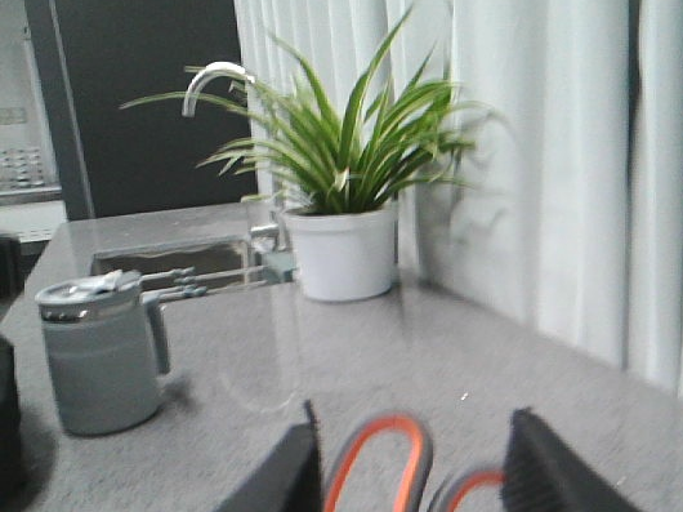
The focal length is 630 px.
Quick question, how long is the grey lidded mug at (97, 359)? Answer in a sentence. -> The actual length of the grey lidded mug at (97, 359) is close to 14.8 cm.
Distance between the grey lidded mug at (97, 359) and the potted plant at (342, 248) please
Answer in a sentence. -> The segment joining the grey lidded mug at (97, 359) and the potted plant at (342, 248) has a length of 42.3 cm.
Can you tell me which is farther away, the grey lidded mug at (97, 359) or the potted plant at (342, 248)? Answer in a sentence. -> Seen from the camera, of the grey lidded mug at (97, 359) and the potted plant at (342, 248) the further one is the potted plant.
